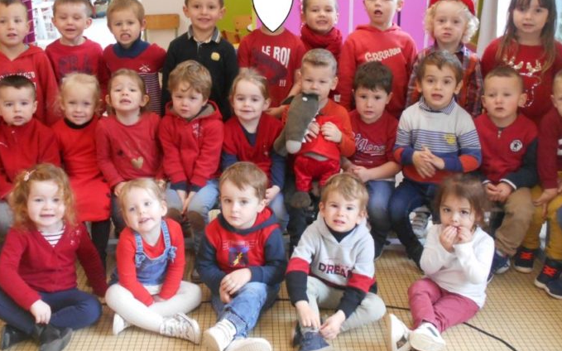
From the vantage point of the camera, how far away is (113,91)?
7.59ft

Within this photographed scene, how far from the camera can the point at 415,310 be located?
2.11m

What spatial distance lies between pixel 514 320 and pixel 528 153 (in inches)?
25.7

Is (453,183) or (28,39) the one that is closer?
(453,183)

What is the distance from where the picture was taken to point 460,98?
2.66 m

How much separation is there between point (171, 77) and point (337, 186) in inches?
31.9

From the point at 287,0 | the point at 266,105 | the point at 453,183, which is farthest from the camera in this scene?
the point at 287,0

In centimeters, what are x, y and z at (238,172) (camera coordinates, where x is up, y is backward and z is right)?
(1, -204, -14)

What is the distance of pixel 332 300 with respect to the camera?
2.15 metres

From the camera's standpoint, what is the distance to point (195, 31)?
2617 millimetres

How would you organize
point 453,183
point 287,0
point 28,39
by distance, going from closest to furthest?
point 453,183
point 287,0
point 28,39

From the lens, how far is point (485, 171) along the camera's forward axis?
2.51m

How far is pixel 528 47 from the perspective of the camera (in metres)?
2.59

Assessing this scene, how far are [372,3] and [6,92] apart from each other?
4.96 ft

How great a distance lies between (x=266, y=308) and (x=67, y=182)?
781 millimetres

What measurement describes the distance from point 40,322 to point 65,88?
0.88m

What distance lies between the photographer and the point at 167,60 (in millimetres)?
2595

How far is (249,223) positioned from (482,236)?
0.76m

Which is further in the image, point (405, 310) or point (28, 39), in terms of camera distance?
point (28, 39)

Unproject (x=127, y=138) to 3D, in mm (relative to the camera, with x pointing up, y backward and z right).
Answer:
(140, -2379, -585)

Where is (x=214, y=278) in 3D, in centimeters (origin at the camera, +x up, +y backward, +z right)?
(-34, -211, -22)

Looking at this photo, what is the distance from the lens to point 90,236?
2404mm
